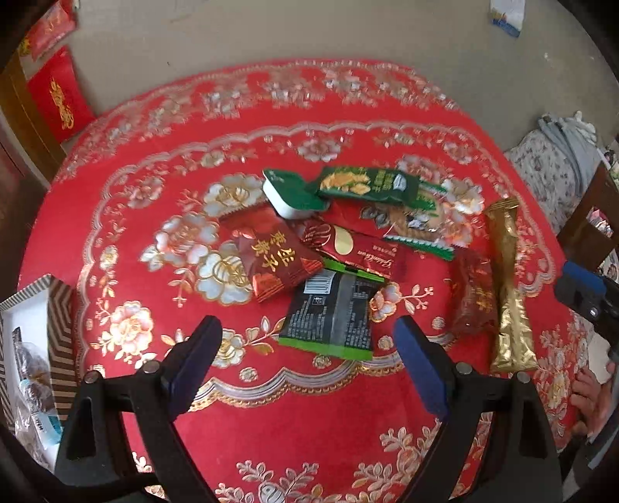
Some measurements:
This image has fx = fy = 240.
<question>Find the distance between the small green-lidded tub and the camera.</question>
<answer>18.0 centimeters</answer>
<question>How far does the long green packet at [367, 185] lie from the point of view of this shot?</question>
<answer>18.7 centimeters</answer>
<question>Do you know how wide the black packet at [332, 313] is?</question>
<answer>5.4 centimeters</answer>
<question>Range to the dark red packet at [275, 255]?</question>
<answer>16.4 centimeters</answer>
